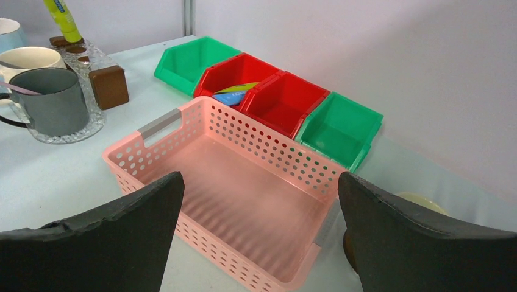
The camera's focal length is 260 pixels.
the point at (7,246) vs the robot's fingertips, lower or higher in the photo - lower
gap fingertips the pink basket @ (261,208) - 0.273 m
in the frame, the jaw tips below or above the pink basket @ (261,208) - above
